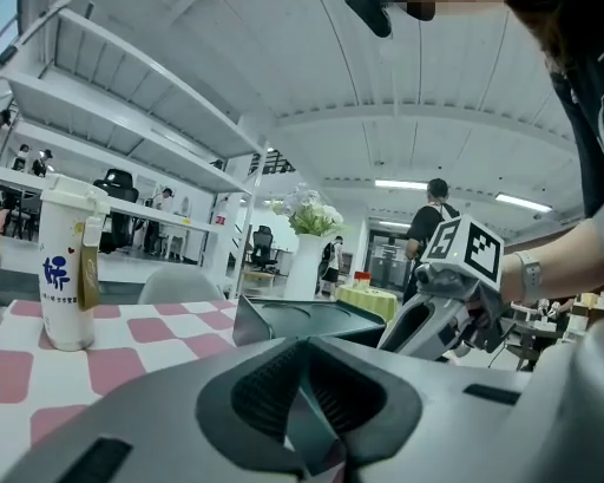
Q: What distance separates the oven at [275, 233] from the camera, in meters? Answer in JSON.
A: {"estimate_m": null}
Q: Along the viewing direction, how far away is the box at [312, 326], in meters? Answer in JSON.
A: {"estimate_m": 0.24}
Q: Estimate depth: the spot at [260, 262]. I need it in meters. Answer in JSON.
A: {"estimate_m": 3.62}
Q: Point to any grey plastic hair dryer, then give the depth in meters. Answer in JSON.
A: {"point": null, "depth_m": null}
